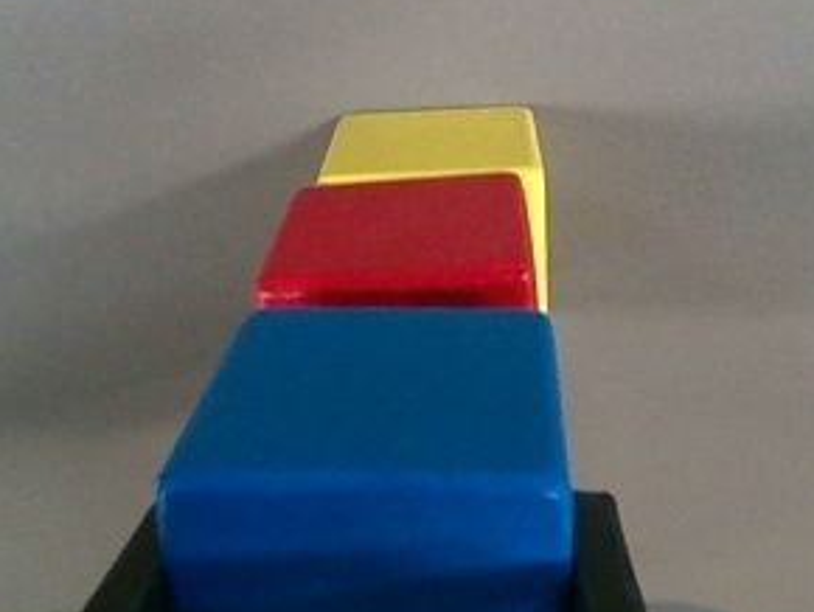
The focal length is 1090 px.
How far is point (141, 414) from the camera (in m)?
0.308
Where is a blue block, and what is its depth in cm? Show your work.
Pixel: (366, 498)
Edges: (167, 560), (571, 560)
Span in the image = 571 − 167 = 404 px
True span ≈ 4.9 cm
Depth = focal length × true span / span in the image = 1090 × 4.9 / 404 = 13.2 cm
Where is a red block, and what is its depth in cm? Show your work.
Pixel: (416, 242)
Edges: (273, 241), (529, 241)
Span in the image = 529 − 273 = 256 px
True span ≈ 4.8 cm
Depth = focal length × true span / span in the image = 1090 × 4.8 / 256 = 20.4 cm
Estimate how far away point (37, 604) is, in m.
0.332
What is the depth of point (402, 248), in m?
0.197
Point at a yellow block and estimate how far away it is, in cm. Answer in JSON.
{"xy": [408, 144], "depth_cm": 25.2}
